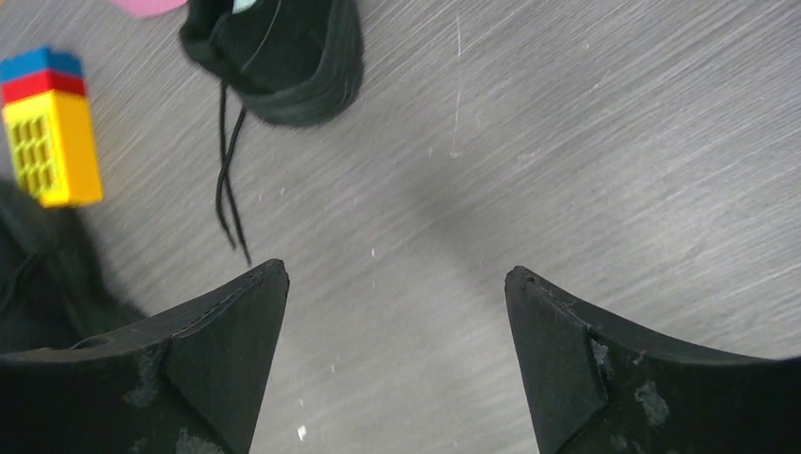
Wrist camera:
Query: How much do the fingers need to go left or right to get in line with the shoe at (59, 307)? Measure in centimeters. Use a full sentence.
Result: Lining my fingers up with the shoe at (59, 307) takes a sideways move of 28.4 centimeters to the left.
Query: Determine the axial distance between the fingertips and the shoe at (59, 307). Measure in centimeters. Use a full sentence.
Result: The forward distance from the fingertips along the gripper's pointing direction to the shoe at (59, 307) is 8.0 centimeters.
